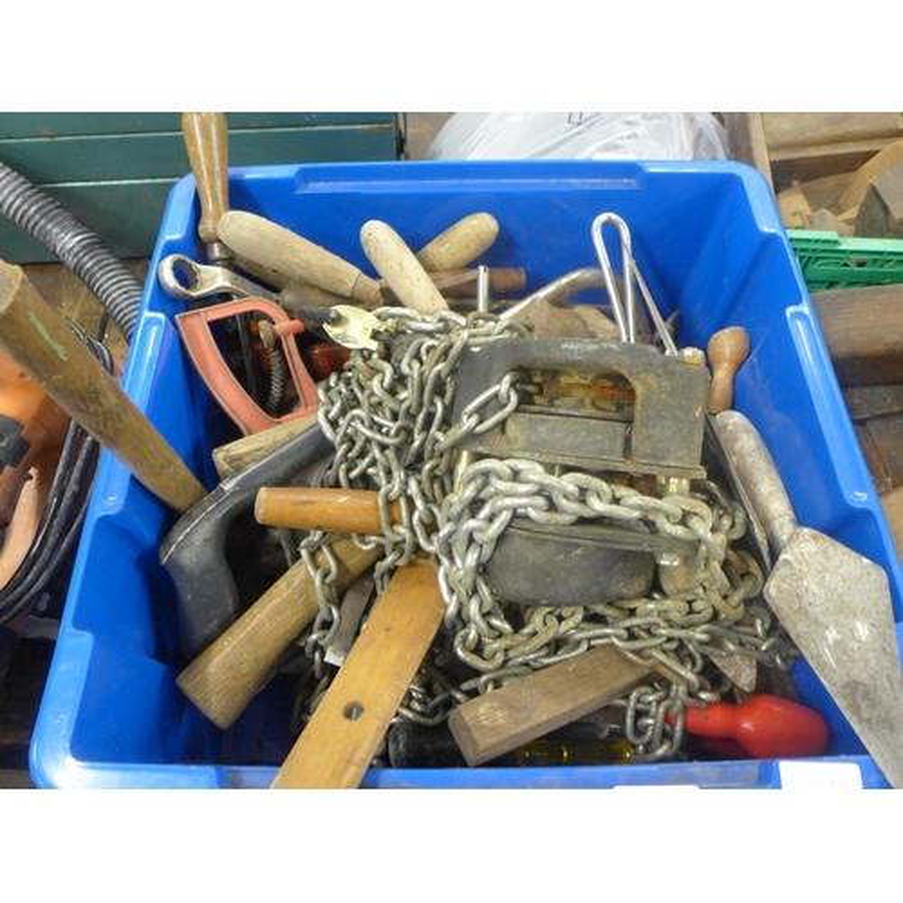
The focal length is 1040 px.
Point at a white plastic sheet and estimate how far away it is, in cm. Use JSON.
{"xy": [582, 134], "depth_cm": 89.3}
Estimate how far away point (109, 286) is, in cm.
84.6
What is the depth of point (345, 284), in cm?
68.7
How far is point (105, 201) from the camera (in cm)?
92.9
